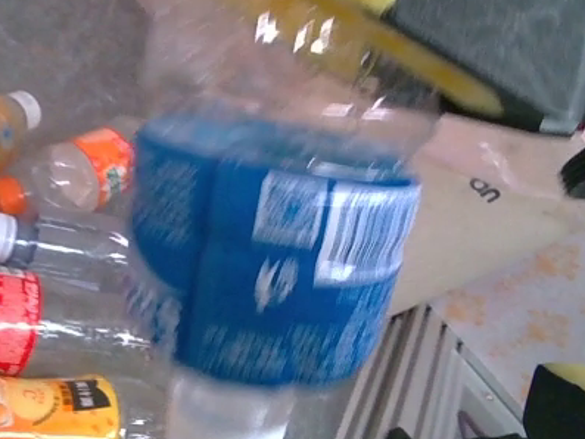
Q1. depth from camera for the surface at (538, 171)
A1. 0.379 m

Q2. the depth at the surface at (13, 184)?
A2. 0.380 m

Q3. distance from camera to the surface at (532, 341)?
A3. 0.738 m

